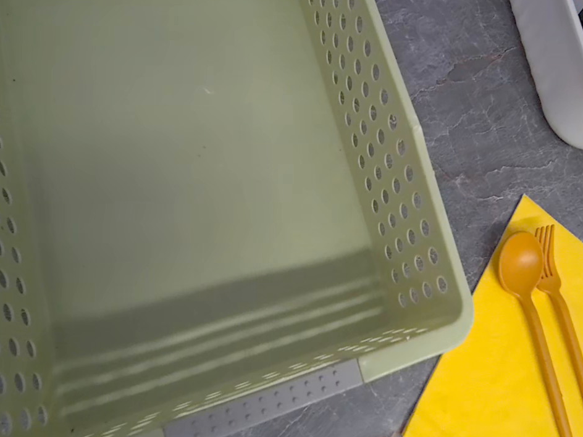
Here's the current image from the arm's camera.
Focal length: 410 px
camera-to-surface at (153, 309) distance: 0.252m
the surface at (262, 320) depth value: 0.258m
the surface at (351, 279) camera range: 0.272m
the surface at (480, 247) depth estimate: 0.296m
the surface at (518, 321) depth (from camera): 0.280m
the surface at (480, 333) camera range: 0.273m
